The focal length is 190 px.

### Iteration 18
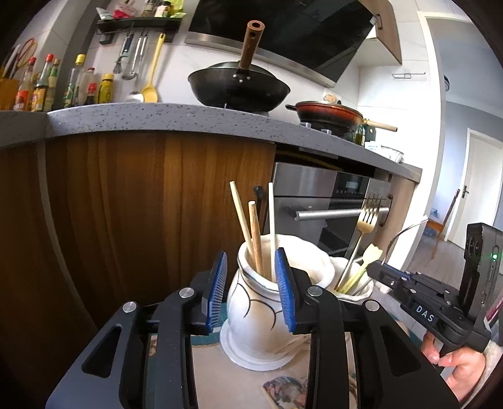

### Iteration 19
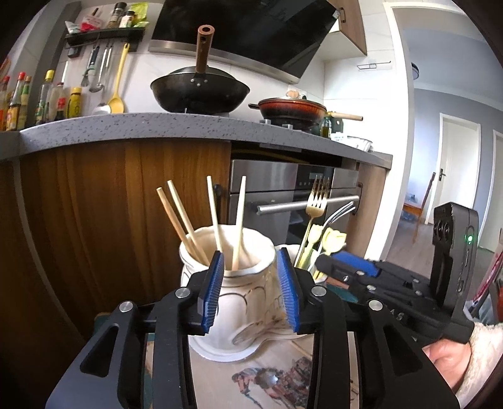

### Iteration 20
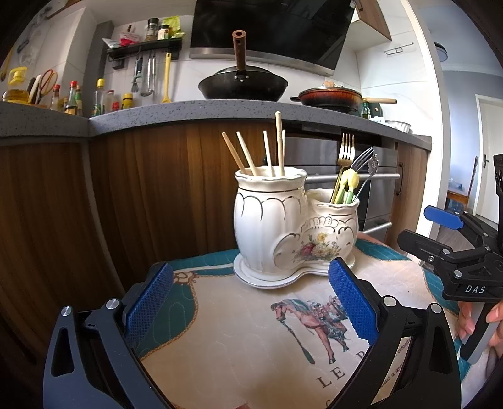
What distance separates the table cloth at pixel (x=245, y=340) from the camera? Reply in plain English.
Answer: In camera coordinates, the table cloth at pixel (x=245, y=340) has a depth of 16.7 cm.
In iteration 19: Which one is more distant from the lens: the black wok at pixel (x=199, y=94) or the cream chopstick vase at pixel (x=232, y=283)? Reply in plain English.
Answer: Of the black wok at pixel (x=199, y=94) and the cream chopstick vase at pixel (x=232, y=283), the one with the larger depth is the black wok.
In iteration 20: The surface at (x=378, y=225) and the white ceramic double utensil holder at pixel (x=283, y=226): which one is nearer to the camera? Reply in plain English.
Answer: Comparing the surface at (x=378, y=225) and the white ceramic double utensil holder at pixel (x=283, y=226), the smaller distance from the camera belongs to the white ceramic double utensil holder at pixel (x=283, y=226).
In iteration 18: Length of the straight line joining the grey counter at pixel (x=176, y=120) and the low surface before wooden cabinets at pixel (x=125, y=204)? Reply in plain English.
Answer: The low surface before wooden cabinets at pixel (x=125, y=204) lies at a distance from the grey counter at pixel (x=176, y=120) of about 16.8 cm.
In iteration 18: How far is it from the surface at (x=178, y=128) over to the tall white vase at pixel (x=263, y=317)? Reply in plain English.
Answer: In the real scene, the surface at (x=178, y=128) and the tall white vase at pixel (x=263, y=317) are separated by 27.1 cm, point to point.
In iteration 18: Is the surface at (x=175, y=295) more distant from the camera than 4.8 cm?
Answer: Yes
